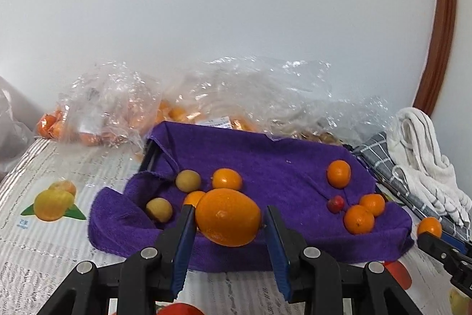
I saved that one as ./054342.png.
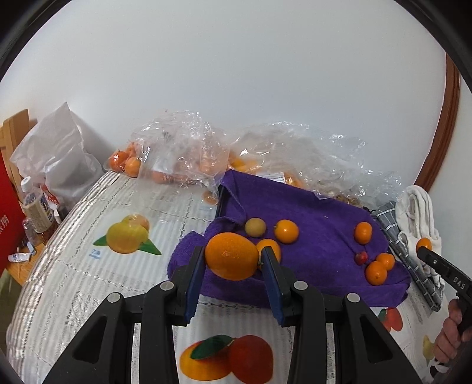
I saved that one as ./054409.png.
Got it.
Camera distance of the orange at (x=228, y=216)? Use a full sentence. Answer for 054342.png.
The orange at (x=228, y=216) has a depth from the camera of 10.7cm.
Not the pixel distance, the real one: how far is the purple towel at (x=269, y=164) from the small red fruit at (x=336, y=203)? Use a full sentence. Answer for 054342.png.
The direct distance between the purple towel at (x=269, y=164) and the small red fruit at (x=336, y=203) works out to 12.0cm.
